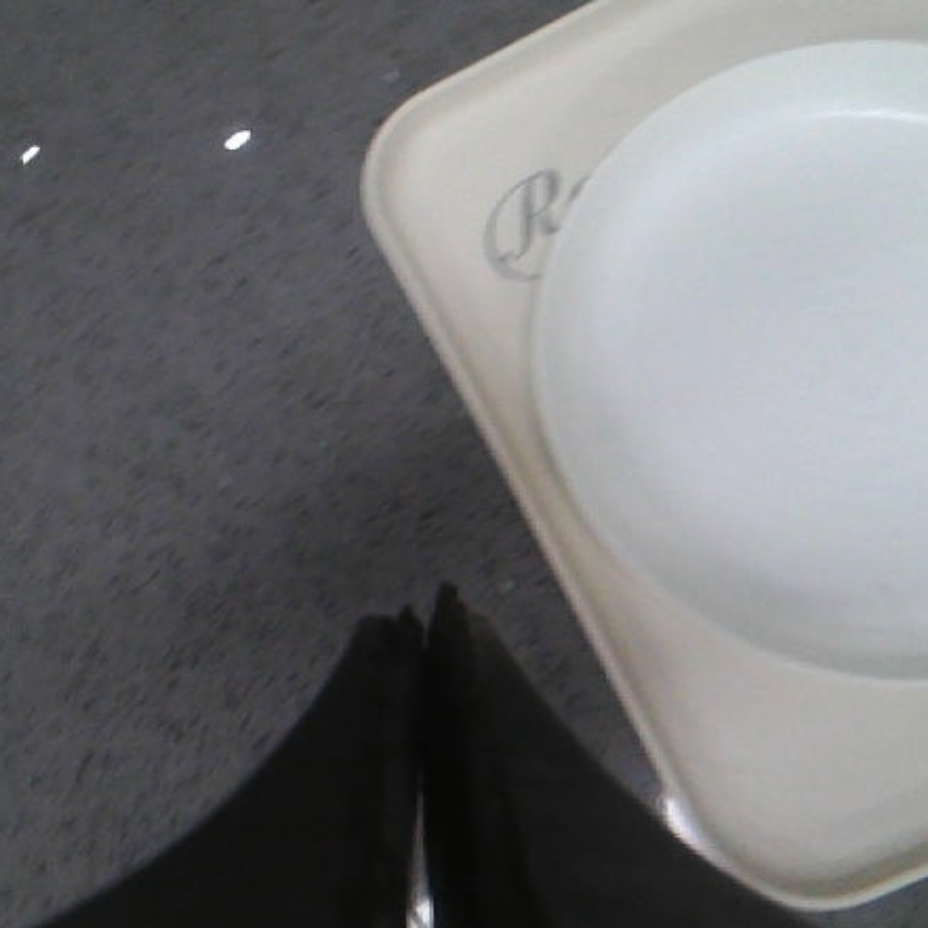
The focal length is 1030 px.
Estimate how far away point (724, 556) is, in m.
0.30
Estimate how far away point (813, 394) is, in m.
0.30
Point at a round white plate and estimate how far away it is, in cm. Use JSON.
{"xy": [819, 320], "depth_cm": 30.8}
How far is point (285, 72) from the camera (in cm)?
35.5
